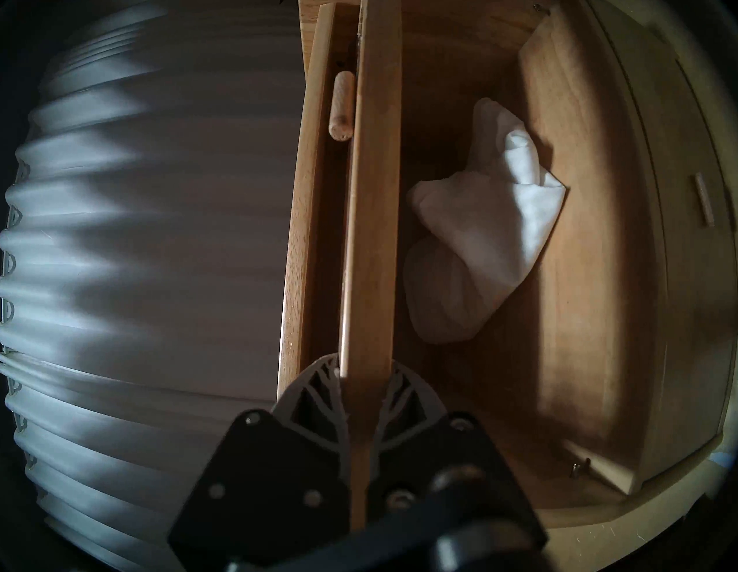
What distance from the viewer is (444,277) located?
31.8 cm

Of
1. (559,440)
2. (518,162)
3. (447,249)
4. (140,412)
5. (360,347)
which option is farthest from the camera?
(140,412)

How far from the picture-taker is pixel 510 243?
0.23 meters

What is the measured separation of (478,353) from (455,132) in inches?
12.35

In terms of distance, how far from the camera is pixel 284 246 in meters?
1.02

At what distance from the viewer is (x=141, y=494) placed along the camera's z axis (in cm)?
92.1

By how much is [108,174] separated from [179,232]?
454 mm

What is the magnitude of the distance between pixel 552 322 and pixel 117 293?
4.495 ft

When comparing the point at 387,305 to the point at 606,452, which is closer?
the point at 387,305

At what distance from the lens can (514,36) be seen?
8.74 inches

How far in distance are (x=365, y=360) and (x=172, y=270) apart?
1.16 m

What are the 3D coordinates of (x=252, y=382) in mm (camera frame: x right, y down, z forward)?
(-418, 347, 983)

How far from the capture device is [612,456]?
13.7 centimetres

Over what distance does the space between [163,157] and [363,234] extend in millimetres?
1275

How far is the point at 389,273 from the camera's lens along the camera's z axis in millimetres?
120

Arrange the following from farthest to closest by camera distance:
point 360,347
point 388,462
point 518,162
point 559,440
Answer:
point 518,162, point 559,440, point 360,347, point 388,462

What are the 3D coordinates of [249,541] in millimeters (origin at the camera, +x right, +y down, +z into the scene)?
(-22, 48, 44)

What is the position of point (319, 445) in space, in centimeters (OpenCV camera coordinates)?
(-1.3, 4.3, 7.4)

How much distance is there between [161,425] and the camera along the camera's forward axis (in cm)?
93.0

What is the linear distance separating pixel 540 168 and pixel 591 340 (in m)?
0.14

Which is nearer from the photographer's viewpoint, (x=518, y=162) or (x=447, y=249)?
(x=518, y=162)

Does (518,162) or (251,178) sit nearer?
(518,162)

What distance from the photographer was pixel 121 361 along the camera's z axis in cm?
95.2
